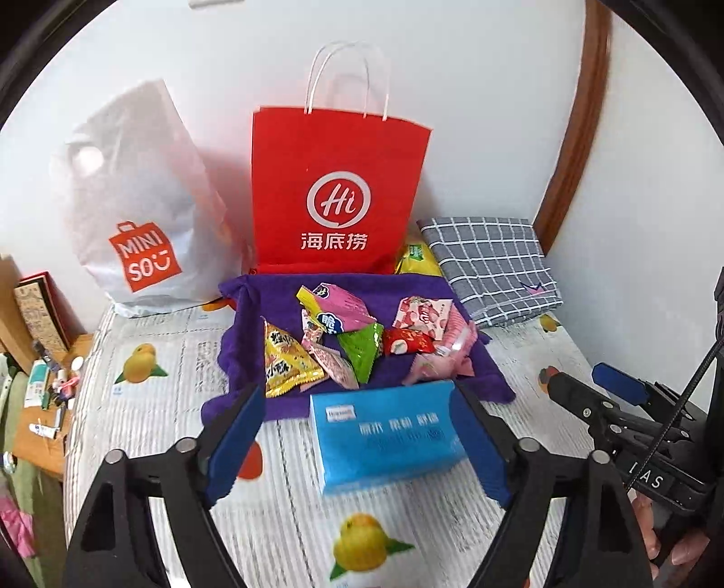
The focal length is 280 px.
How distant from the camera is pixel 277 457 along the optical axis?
25.0cm

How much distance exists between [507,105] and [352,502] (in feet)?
2.308

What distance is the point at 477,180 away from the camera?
1.655ft

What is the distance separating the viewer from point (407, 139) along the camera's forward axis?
0.988ft

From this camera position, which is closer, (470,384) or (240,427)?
(240,427)

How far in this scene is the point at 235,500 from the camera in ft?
0.676

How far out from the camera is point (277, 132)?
25.7 cm

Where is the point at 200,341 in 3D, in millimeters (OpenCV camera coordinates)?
(-211, 36, 331)

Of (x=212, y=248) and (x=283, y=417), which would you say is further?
(x=212, y=248)

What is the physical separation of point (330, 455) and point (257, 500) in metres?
0.096

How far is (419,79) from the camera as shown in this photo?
1.106ft

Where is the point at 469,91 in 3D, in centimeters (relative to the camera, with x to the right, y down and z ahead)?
(20.6, -41.3, 35.9)

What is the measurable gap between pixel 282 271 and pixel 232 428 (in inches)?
13.58

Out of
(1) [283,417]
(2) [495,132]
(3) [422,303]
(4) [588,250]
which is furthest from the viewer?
(4) [588,250]

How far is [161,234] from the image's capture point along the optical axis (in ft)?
0.866

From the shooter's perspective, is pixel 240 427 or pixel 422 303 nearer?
pixel 240 427

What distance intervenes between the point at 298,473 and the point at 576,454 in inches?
15.33

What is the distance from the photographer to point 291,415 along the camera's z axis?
27.8cm

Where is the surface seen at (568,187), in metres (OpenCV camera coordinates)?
(0.538, -0.324, 0.503)

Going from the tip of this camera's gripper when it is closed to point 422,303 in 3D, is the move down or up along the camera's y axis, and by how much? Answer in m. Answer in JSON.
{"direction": "up", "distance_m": 0.051}

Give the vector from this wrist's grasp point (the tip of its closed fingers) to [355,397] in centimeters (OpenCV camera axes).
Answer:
(-0.1, 4.3, 12.3)

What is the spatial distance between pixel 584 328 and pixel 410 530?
2.132ft

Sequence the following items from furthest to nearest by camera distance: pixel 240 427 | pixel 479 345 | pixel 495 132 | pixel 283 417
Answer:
pixel 495 132 > pixel 479 345 > pixel 283 417 > pixel 240 427

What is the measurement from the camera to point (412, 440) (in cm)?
22.9

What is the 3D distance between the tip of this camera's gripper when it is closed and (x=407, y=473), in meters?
0.155

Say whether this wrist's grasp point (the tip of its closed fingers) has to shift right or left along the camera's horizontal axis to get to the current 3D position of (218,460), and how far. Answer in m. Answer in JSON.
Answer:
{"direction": "left", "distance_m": 0.041}

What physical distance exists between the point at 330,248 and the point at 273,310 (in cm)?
12.2
